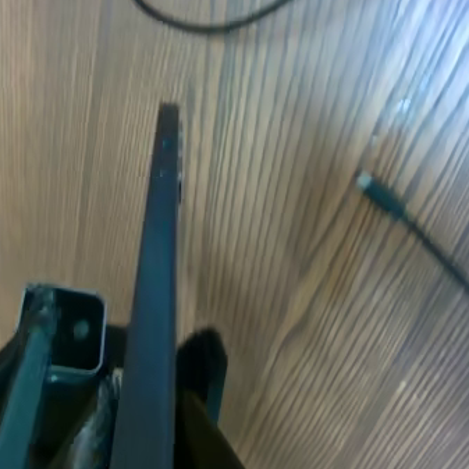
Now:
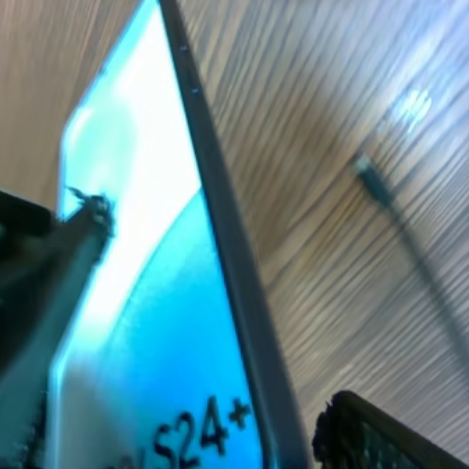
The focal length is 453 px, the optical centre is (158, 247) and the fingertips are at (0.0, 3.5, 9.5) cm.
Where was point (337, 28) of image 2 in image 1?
[309, 59]
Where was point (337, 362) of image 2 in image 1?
[390, 381]
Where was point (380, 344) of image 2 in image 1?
[430, 354]
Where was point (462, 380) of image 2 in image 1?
out of view
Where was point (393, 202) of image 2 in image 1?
[405, 210]
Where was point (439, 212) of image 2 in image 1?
[453, 210]
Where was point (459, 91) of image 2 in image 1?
[441, 91]
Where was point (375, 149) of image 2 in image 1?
[373, 163]
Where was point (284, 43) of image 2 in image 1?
[264, 82]
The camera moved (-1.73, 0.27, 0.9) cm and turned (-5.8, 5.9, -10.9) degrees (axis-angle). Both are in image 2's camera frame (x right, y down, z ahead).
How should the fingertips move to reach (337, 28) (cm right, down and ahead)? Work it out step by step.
Match in image 1: (309, 59)
Lens distortion: small
Corrected for the turn = (309, 59) rotated by (5.8, -5.9, 10.9) degrees = (302, 39)
Parallax in x = 302 - 337 = -35 px
Pixels from centre = 302 - 158 = 144 px
Depth = (focal length × move right - pixels from centre × move ahead) / parallax = (453 × (-1.73) - 144 × 0.9) / (-35) = (-783.69 - 129.6) / (-35) = -913.29 / (-35) = 26.1 cm
Right of the camera = (x - centre x) × depth / focal length = (337 - 158) × 26.1 / 453 = 10.3 cm
Down from the camera = (y - centre y) × depth / focal length = (28 - 247) × 26.1 / 453 = -12.6 cm
Offset = (right, down, depth) - fingertips = (10.3, -12.6, 26.1) - (0.0, 3.5, 9.5) = (10.3, -16.1, 16.6) cm
Between the fingers? no
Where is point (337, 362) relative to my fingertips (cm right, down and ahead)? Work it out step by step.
Match in image 1: (390, 381)
Lens distortion: small
Corrected for the turn = (390, 381) rotated by (5.8, -5.9, 10.9) degrees = (306, 362)
Parallax in x = 306 - 337 = -31 px
Pixels from centre = 306 - 158 = 148 px
Depth = (focal length × move right - pixels from centre × move ahead) / parallax = (453 × (-1.73) - 148 × 0.9) / (-31) = (-783.69 - 133.2) / (-31) = -916.89 / (-31) = 29.6 cm
Right of the camera = (x - centre x) × depth / focal length = (337 - 158) × 29.6 / 453 = 11.7 cm
Down from the camera = (y - centre y) × depth / focal length = (362 - 247) × 29.6 / 453 = 7.5 cm
Offset = (right, down, depth) - fingertips = (11.7, 7.5, 29.6) - (0.0, 3.5, 9.5) = (11.7, 4.0, 20.1) cm
Between the fingers? no
